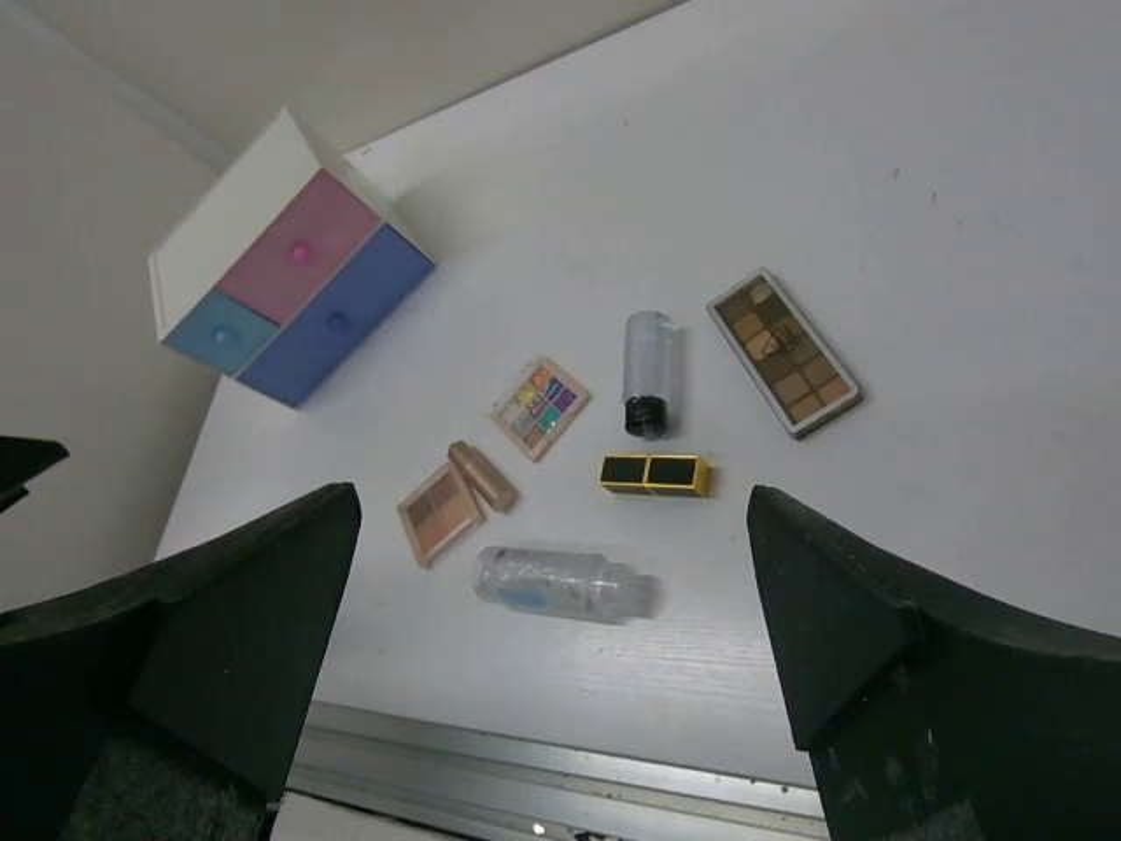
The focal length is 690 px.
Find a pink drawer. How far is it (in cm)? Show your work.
Pixel: (324, 223)
Endpoints: (249, 308), (351, 195)
Size in the image = √((351 − 249)² + (308 − 195)²) = 152 px
Actual size ≈ 14.8 cm
Distance from the camera = focal length × actual size / size in the image = 690 × 14.8 / 152 = 67.2 cm
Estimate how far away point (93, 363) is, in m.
0.827
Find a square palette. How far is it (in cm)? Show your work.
Pixel: (547, 398)
Endpoints: (512, 438), (566, 374)
Size in the image = √((566 − 512)² + (438 − 374)²) = 84 px
Actual size ≈ 7.0 cm
Distance from the camera = focal length × actual size / size in the image = 690 × 7.0 / 84 = 57.5 cm
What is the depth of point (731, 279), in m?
0.525
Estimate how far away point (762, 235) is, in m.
0.527
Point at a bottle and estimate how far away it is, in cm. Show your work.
Pixel: (648, 328)
Endpoints: (644, 437), (649, 312)
Size in the image = √((649 − 644)² + (437 − 312)²) = 125 px
Actual size ≈ 9.6 cm
Distance from the camera = focal length × actual size / size in the image = 690 × 9.6 / 125 = 53.0 cm
